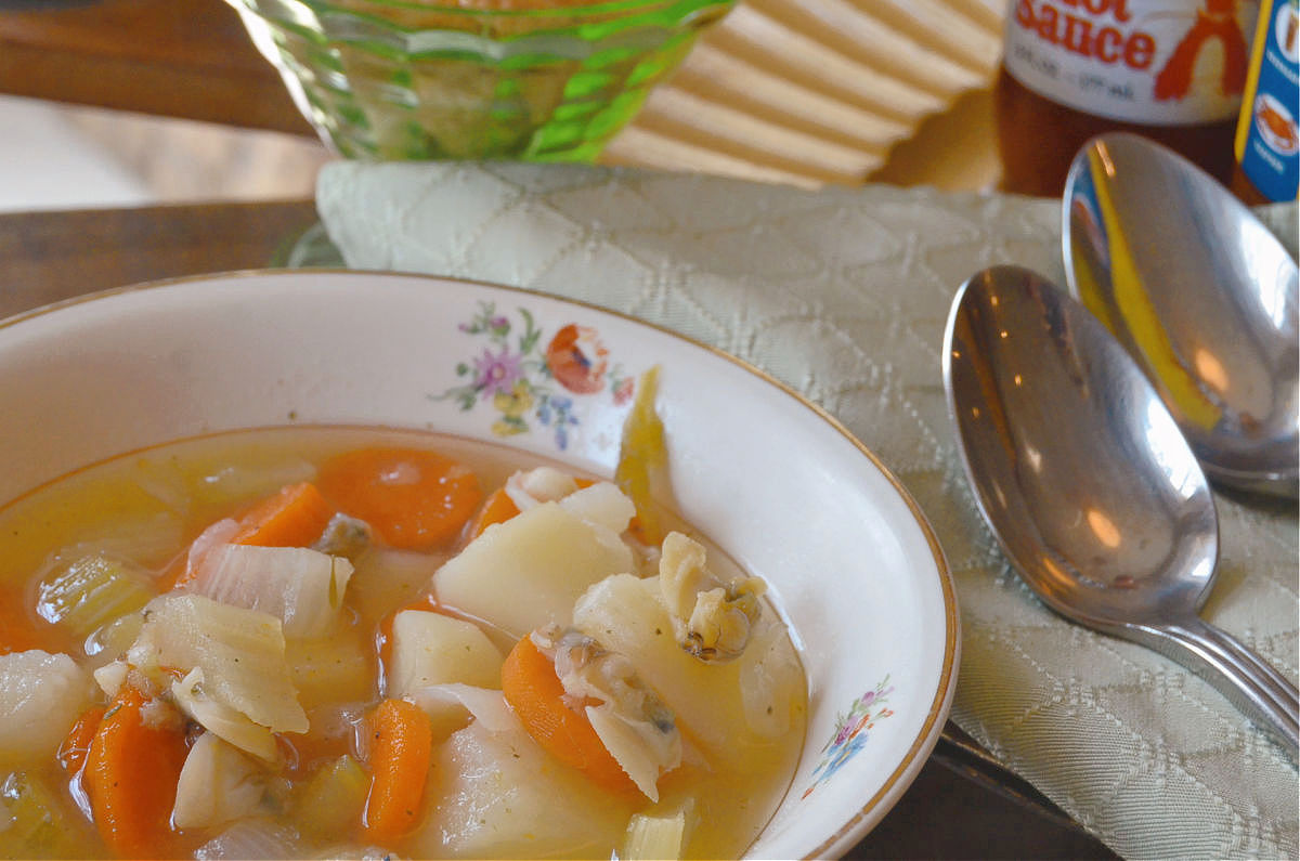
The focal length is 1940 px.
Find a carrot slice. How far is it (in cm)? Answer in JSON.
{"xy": [403, 493], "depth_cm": 31.9}
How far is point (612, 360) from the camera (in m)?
0.330
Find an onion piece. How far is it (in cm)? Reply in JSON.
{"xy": [277, 584], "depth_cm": 28.7}
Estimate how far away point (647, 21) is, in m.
0.363
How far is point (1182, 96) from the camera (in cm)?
39.4
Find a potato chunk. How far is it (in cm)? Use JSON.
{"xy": [690, 679], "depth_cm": 27.8}
